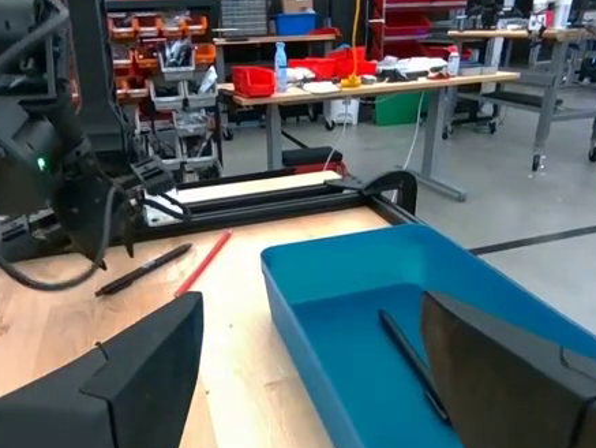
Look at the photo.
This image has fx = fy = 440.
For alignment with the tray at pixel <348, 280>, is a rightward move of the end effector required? yes
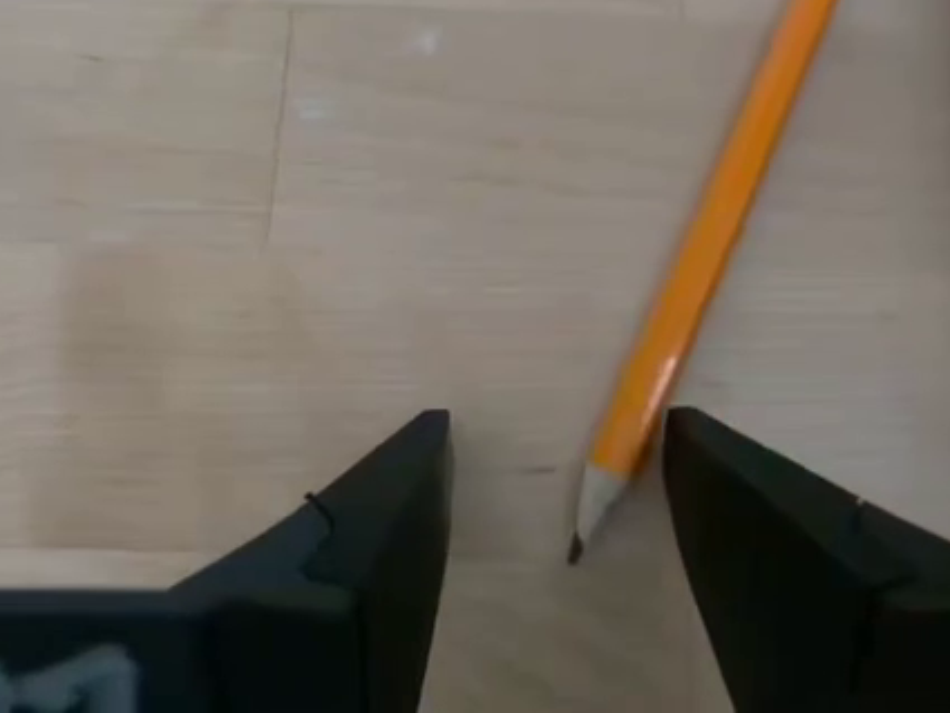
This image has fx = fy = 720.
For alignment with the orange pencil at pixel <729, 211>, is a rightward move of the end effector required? yes
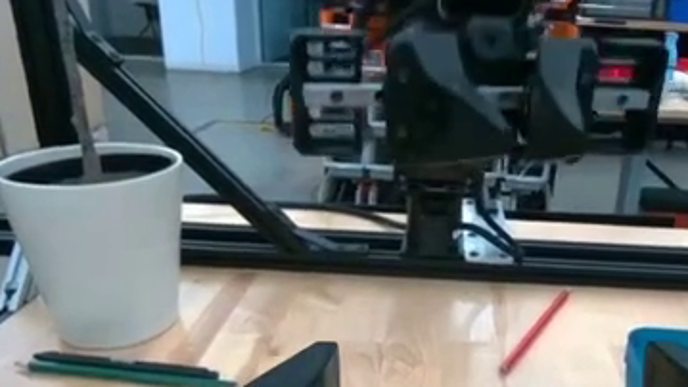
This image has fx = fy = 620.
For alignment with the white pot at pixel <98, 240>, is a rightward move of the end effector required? no
